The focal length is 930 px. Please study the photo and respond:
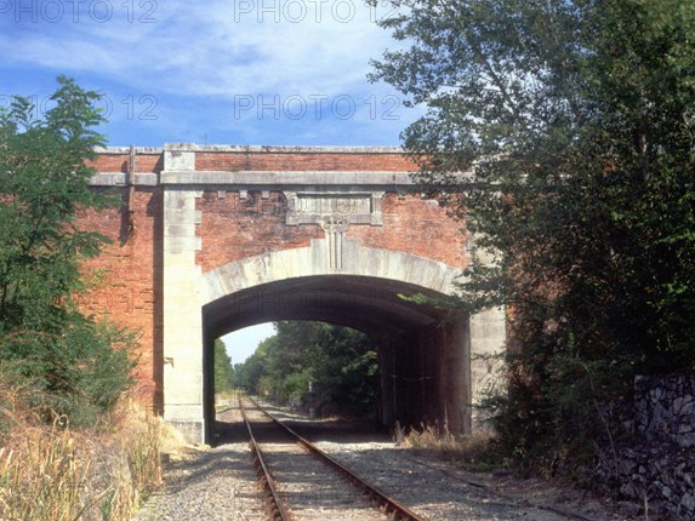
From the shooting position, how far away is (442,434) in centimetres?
2345

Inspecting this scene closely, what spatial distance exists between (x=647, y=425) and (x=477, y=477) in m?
4.37

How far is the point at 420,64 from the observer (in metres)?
14.3

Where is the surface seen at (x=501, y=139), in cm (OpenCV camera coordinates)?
(221, -173, 1328)

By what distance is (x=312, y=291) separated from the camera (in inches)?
989

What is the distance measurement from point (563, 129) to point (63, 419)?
27.7 ft

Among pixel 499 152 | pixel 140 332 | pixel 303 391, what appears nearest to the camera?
pixel 499 152

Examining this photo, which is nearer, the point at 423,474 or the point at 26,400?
the point at 26,400

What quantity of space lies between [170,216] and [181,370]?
3.44 meters

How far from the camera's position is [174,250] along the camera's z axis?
68.0 feet

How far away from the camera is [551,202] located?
12.5 metres

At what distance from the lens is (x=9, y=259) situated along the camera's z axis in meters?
13.9

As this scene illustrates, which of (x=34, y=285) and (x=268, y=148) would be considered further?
(x=268, y=148)

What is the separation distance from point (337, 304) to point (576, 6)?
53.4ft

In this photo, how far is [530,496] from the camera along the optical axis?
12.4 meters

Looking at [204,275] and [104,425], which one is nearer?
[104,425]

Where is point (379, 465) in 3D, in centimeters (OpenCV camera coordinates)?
(58, 376, 1697)

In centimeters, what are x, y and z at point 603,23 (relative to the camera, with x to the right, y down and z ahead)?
(323, -299, 1167)

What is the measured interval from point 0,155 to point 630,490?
10.5m

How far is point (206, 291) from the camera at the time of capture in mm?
20754

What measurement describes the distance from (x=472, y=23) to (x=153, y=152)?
1001cm

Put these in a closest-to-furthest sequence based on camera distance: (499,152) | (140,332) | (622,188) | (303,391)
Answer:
(622,188)
(499,152)
(140,332)
(303,391)

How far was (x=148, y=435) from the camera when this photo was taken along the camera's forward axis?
46.2 feet
